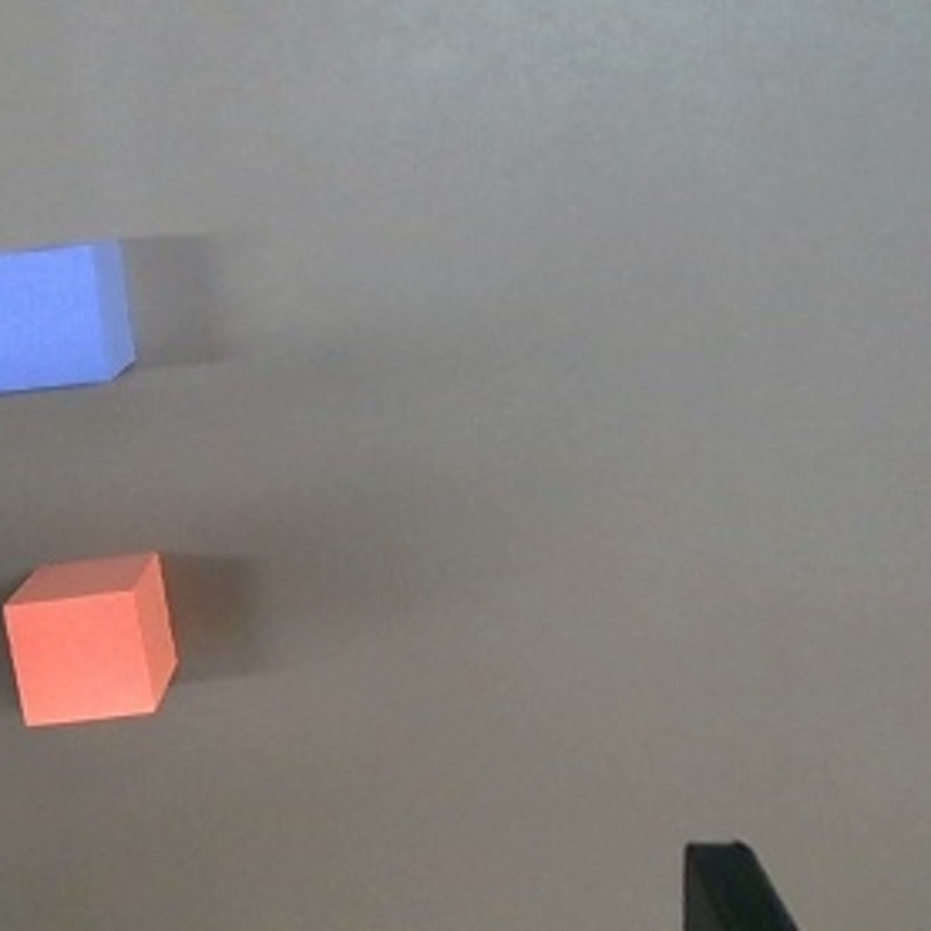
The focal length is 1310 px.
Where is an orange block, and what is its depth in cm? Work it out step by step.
Position in the image: (92, 643)
Endpoints: (80, 561), (102, 718)
Apparent size = sqrt((102 - 80)^2 + (718 - 561)^2) = 159 px
Actual size ≈ 7.5 cm
Depth = focal length * actual size / apparent size = 1310 * 7.5 / 159 = 61.8 cm
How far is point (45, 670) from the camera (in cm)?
59.9
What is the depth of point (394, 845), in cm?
68.1
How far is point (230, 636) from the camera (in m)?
0.66
